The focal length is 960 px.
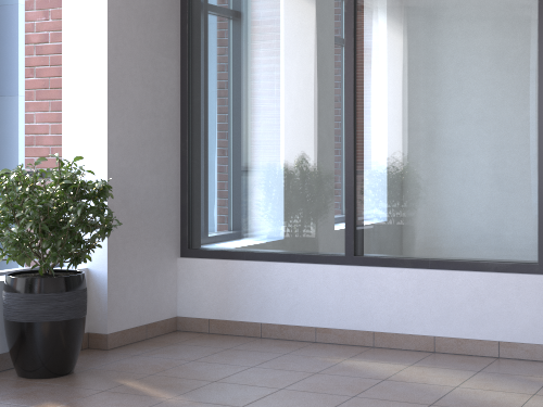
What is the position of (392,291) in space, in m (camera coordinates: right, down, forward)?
(0.75, 0.54, 5.93)

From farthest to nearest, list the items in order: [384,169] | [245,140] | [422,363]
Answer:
[245,140] → [384,169] → [422,363]

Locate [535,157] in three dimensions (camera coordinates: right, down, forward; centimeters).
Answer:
(154, -27, 552)

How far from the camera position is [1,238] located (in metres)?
5.14

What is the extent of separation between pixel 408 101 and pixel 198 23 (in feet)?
5.38

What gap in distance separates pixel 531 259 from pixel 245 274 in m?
1.90

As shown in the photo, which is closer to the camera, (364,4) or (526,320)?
(526,320)

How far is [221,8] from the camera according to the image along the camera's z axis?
21.4ft

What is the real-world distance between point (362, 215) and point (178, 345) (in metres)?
1.41

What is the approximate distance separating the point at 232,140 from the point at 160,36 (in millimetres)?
841

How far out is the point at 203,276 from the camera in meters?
6.58

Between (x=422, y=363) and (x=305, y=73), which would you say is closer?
(x=422, y=363)

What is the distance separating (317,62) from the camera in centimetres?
618

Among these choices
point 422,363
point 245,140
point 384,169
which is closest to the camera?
point 422,363

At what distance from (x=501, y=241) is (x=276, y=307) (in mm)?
1557

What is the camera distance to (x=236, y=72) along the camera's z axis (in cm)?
648

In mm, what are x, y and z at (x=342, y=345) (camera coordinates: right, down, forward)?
(449, 893, 6078)

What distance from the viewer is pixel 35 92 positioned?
6249 mm

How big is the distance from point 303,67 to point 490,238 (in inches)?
64.8

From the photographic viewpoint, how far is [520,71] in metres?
5.55

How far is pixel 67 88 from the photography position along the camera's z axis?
612 cm

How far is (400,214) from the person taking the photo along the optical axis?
19.5 ft

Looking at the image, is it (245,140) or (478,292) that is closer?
(478,292)
